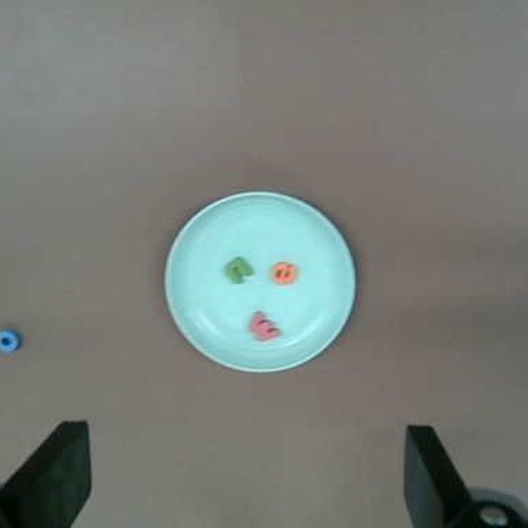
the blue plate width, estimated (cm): 20
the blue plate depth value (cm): 60
